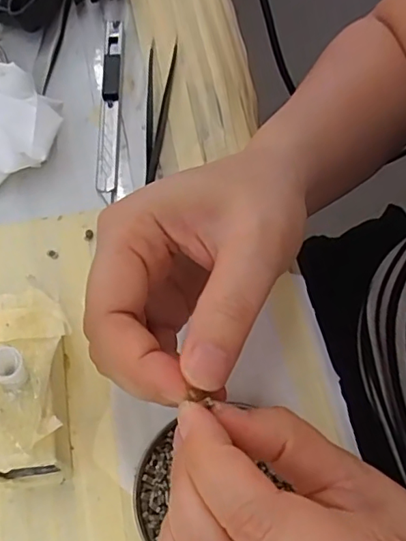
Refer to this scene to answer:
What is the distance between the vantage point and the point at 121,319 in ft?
0.584

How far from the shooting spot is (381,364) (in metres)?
0.357

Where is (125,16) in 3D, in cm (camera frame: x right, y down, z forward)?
(-5.2, -16.2, 37.4)

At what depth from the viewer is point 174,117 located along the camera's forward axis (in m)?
0.329

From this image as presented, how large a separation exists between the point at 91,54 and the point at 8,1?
0.069 meters

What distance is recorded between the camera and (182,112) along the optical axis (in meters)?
0.331

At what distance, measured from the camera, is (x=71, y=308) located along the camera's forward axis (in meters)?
0.272

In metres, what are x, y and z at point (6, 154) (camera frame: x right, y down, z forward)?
(-0.105, -0.060, 0.294)

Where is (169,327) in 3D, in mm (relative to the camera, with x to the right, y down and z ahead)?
(-15, 25, 231)

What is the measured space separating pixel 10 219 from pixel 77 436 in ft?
0.419

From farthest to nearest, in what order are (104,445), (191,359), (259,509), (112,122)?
(112,122) → (104,445) → (191,359) → (259,509)

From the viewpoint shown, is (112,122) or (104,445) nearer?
(104,445)

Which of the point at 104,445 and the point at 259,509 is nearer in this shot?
the point at 259,509

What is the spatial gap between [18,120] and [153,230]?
0.148 metres

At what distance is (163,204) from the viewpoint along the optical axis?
0.648 feet

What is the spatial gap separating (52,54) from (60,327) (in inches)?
8.12

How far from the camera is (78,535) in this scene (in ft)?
0.721

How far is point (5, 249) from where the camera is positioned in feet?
0.950

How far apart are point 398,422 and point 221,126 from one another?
0.211m

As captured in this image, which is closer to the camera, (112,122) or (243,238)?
(243,238)

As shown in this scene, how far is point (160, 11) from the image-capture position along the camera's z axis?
364 millimetres

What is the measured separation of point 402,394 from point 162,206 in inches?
8.57

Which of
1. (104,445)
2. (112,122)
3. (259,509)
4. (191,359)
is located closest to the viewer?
(259,509)
